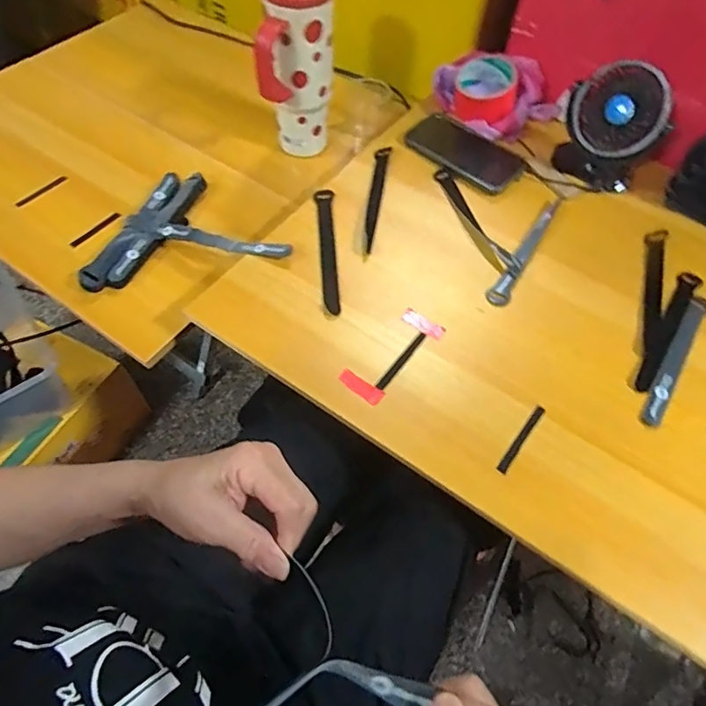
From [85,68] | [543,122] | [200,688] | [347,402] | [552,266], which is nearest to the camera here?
[200,688]

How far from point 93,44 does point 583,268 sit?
93.0cm

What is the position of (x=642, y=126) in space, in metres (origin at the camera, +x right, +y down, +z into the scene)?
(0.355, -0.278, 0.611)

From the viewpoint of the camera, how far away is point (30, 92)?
0.868 meters

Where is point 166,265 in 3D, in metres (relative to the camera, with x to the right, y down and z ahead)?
(-0.234, -0.110, 0.634)

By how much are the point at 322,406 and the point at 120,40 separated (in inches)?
32.96

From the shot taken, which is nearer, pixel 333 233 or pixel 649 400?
pixel 649 400

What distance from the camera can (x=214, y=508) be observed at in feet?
1.053

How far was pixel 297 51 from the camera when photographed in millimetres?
628

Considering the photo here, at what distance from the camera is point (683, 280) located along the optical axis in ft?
1.967

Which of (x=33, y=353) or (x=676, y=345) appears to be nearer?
(x=676, y=345)

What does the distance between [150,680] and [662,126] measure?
0.743m

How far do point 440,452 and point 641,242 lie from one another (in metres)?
0.386

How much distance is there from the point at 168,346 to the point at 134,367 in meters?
0.658

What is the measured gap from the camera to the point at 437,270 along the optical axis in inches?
23.19

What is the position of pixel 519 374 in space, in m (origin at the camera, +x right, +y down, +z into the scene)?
(0.176, 0.023, 0.529)

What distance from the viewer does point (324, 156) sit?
76.8cm

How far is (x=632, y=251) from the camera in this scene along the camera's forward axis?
614mm

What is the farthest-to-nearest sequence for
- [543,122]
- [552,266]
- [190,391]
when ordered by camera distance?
[190,391] > [543,122] > [552,266]

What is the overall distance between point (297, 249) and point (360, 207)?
0.349 ft

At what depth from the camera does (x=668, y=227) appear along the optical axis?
639mm

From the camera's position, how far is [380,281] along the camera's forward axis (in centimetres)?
57.8

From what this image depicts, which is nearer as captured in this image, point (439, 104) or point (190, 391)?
point (439, 104)
